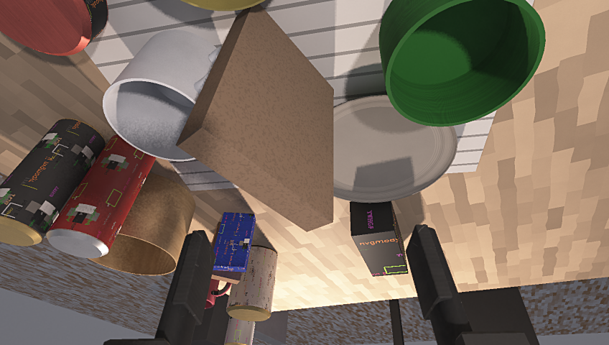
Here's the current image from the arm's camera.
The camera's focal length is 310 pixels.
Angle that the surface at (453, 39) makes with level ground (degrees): 0
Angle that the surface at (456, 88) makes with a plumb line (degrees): 1
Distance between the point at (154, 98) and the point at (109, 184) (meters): 0.100
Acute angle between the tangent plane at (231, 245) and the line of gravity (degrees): 0
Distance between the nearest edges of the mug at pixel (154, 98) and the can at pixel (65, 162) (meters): 0.108
